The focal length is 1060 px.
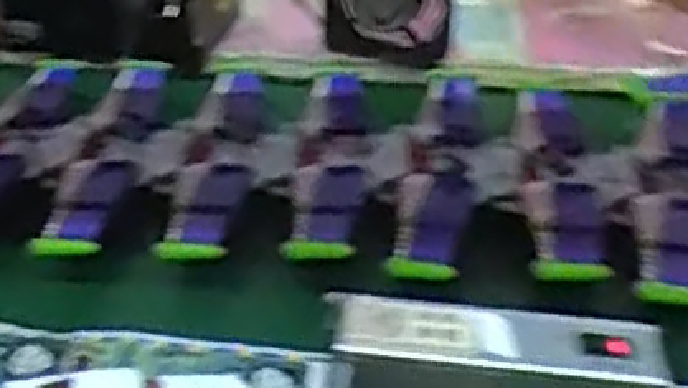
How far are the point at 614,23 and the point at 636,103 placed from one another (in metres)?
0.279

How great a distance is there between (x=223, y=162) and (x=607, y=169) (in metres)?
0.277

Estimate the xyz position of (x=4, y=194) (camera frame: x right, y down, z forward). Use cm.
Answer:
(-23.4, 0.0, 72.0)

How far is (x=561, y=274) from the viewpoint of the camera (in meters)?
0.665

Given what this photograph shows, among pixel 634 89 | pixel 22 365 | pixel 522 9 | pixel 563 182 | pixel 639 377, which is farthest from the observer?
pixel 522 9

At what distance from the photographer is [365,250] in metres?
0.689

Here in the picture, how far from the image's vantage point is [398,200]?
0.731 m

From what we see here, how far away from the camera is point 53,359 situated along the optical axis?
1.983ft

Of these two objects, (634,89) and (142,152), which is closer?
(142,152)

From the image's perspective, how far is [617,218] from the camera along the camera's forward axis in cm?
74.1

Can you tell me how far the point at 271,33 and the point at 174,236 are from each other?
397 mm

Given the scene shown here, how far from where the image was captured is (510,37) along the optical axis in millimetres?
1069

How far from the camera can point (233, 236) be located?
706mm

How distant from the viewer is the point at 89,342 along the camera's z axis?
61.9 cm

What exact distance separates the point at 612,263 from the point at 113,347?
12.28 inches

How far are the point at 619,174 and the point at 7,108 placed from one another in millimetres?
472

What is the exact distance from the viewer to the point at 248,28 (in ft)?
3.395

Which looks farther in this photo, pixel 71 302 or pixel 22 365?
pixel 71 302

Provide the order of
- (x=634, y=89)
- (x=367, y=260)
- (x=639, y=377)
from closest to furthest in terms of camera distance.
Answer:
(x=639, y=377) → (x=367, y=260) → (x=634, y=89)

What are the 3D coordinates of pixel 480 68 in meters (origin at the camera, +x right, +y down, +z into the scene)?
(0.119, -0.110, 0.935)

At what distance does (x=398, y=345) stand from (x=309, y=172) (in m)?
0.374

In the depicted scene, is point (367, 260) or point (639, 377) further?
point (367, 260)

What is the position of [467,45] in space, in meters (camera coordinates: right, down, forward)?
(0.112, -0.135, 0.969)
